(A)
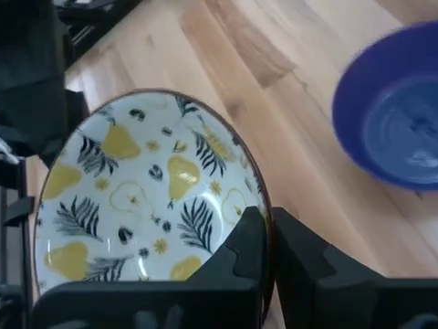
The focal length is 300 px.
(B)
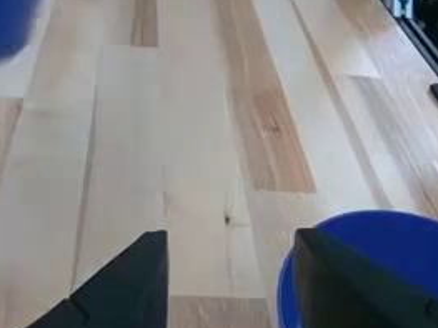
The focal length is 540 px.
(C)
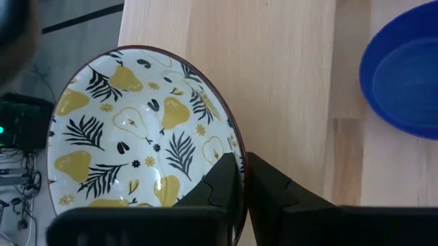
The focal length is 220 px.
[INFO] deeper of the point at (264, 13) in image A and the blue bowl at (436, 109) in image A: The point at (264, 13) in image A.
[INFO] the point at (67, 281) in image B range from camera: 24.7 cm.
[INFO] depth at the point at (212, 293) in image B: 25.7 cm.
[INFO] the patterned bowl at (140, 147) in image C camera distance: 15.2 cm.
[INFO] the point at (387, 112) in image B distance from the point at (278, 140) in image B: 10.0 cm.
